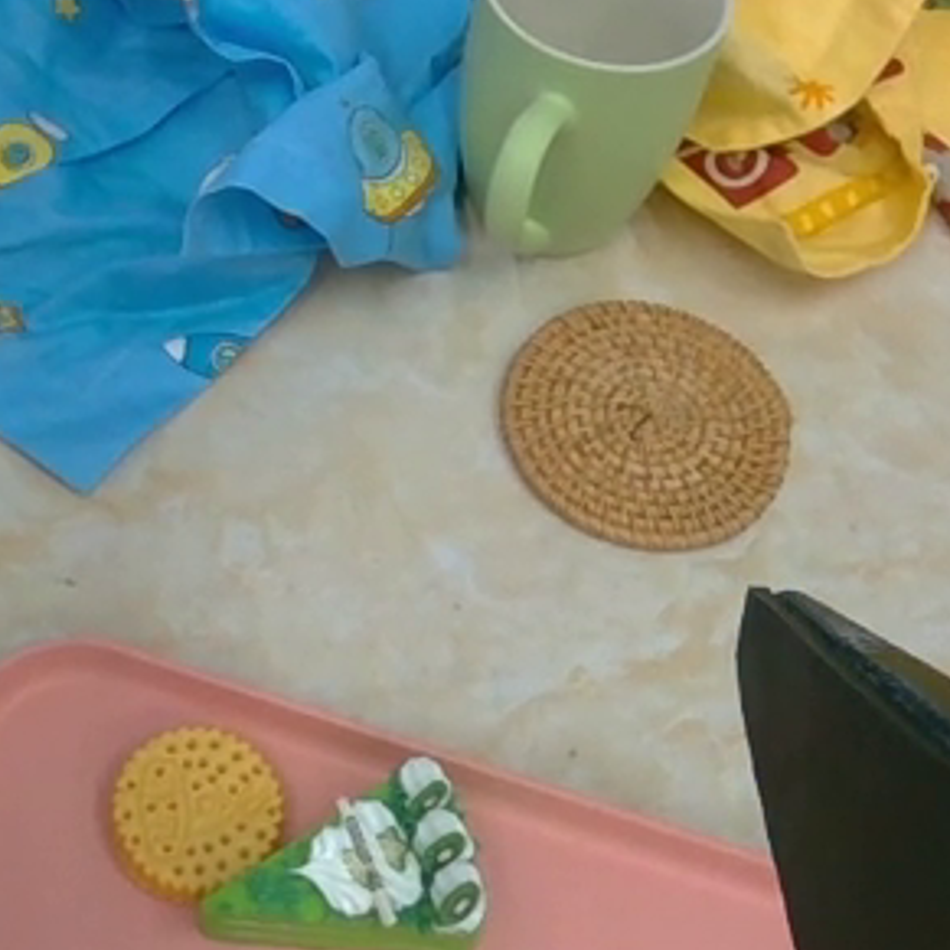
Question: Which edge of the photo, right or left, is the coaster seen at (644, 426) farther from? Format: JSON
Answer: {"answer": "left"}

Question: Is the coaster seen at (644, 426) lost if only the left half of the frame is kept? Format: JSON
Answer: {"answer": "yes"}

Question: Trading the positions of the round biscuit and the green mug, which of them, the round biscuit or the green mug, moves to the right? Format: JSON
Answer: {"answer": "the round biscuit"}

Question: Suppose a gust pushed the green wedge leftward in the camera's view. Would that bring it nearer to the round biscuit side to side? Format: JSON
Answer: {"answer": "yes"}

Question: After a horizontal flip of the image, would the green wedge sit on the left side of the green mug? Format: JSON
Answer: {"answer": "no"}

